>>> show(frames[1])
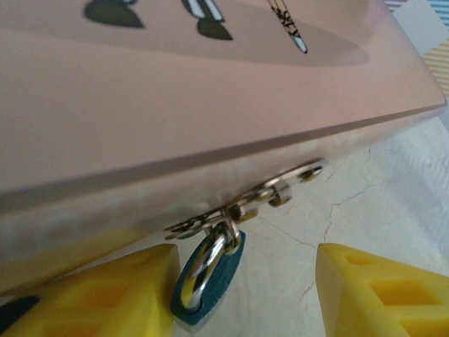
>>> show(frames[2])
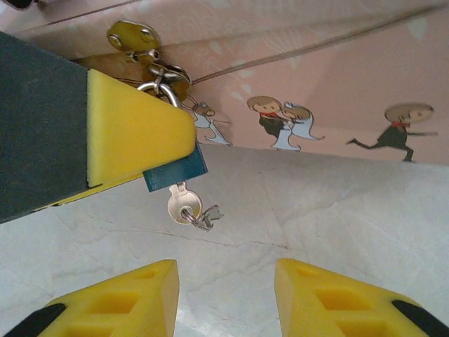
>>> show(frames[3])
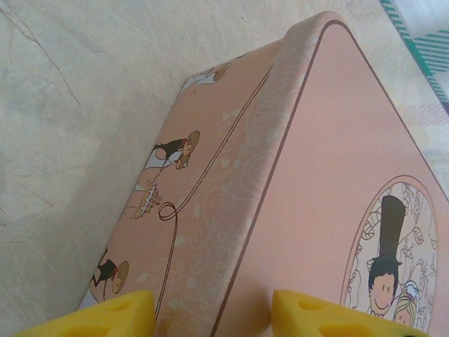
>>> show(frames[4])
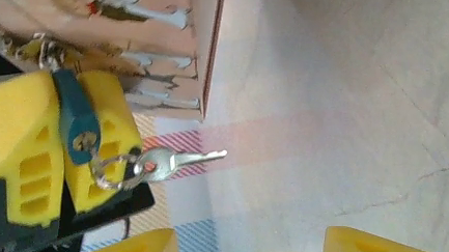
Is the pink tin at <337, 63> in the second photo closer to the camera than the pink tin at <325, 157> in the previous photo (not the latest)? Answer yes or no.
Yes
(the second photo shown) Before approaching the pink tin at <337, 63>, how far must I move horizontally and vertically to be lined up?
Right 3.1 cm; up 6.5 cm
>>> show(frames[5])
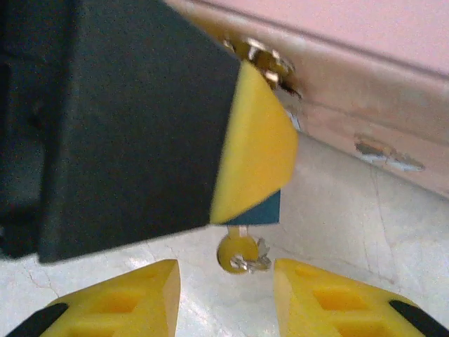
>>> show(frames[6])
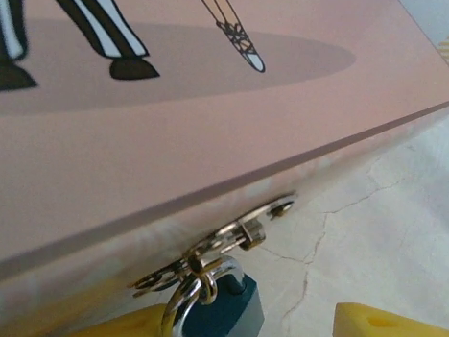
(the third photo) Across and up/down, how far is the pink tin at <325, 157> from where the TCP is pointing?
Right 4.1 cm; up 3.4 cm
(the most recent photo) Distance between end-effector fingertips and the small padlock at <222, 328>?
Approximately 1.7 cm
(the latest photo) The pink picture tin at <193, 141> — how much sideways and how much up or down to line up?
Left 0.9 cm; up 5.4 cm
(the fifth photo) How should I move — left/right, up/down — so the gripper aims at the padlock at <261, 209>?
Right 1.2 cm; up 1.9 cm
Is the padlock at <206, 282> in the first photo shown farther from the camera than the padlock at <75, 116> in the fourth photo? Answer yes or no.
No
